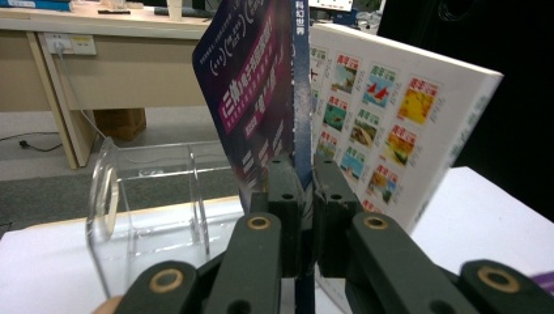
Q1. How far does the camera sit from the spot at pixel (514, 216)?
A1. 48.3 cm

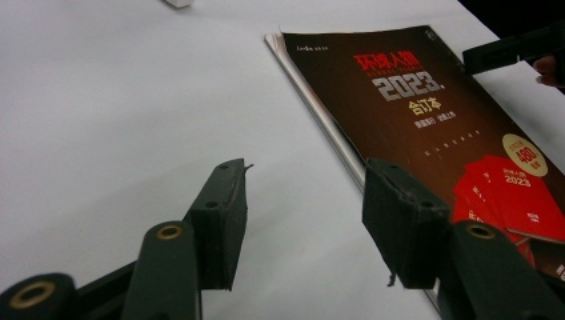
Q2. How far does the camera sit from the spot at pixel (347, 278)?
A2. 14.4 cm

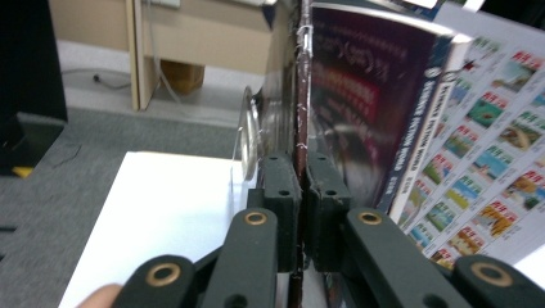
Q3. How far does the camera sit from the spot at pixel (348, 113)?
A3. 19.3 cm

